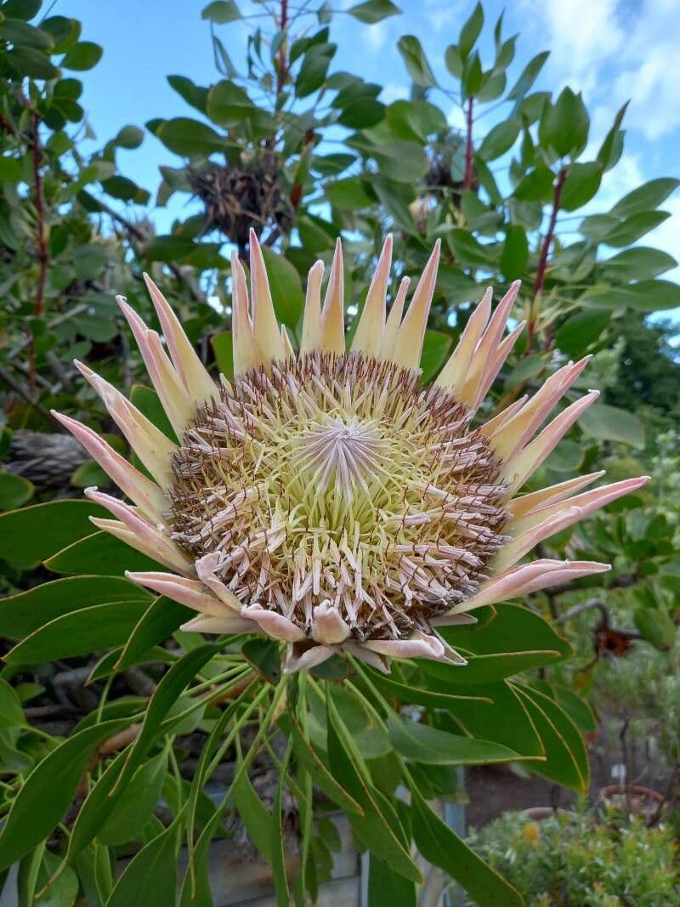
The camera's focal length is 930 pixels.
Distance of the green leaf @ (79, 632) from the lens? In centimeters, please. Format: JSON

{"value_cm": 29.9}

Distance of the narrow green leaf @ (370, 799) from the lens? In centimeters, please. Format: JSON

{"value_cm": 29.1}

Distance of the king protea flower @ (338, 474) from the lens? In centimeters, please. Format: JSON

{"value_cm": 31.6}

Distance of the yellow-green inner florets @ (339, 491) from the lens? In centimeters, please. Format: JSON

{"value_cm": 31.8}

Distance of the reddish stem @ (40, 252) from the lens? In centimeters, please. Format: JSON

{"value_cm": 54.7}

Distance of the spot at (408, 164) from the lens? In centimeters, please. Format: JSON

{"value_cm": 49.5}

